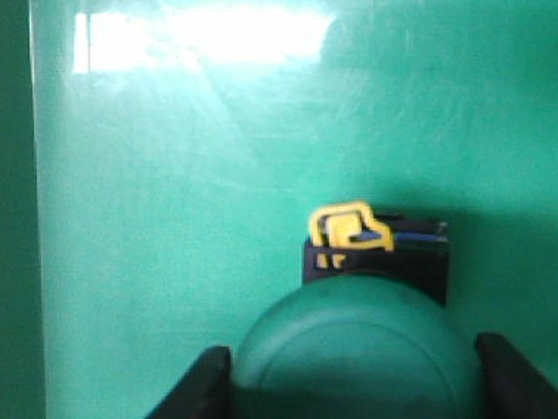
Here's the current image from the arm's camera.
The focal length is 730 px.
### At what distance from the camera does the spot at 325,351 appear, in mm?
103 millimetres

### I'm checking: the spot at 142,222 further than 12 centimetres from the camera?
Yes

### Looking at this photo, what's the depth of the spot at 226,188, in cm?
18.1 centimetres

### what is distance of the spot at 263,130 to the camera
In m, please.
0.177 metres

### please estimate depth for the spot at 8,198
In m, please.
0.179 metres

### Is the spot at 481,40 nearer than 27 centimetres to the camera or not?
Yes

